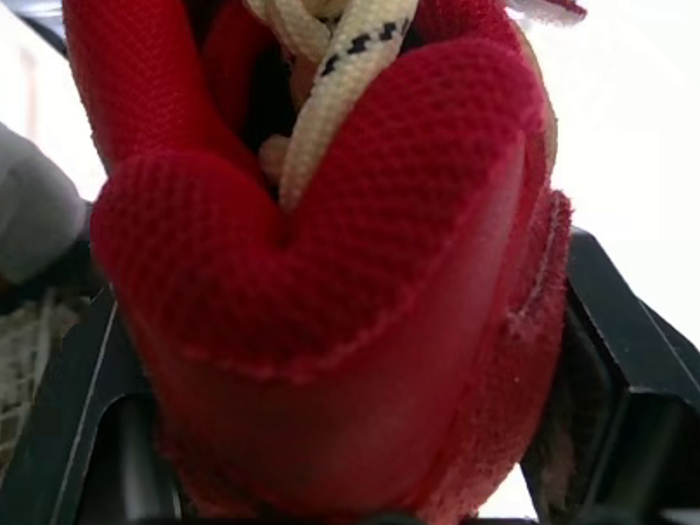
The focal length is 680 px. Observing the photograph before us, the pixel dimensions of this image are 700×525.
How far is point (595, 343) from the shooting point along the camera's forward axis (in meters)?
0.071

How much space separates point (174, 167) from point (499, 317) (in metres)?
0.032

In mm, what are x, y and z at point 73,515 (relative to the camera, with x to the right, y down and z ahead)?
(-25, 23, 60)

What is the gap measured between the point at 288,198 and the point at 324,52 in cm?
1.5

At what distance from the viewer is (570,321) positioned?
7.3 centimetres

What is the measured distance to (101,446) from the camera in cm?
6.5

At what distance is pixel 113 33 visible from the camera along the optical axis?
0.067 m

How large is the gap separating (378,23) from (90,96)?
31 millimetres

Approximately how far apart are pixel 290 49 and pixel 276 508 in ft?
0.150

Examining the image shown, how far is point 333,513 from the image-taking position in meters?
0.064

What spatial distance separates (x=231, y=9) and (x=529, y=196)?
0.041 m

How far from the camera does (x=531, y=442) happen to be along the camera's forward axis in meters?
0.076

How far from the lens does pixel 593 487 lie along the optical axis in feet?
0.230

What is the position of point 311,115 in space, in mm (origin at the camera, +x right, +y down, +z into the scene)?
(-4, -13, 61)

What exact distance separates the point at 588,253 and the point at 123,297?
51 mm

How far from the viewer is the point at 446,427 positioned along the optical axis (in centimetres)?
6.4

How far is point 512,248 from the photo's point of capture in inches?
2.43

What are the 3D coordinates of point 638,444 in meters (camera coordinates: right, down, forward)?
(0.027, 0.017, 0.069)
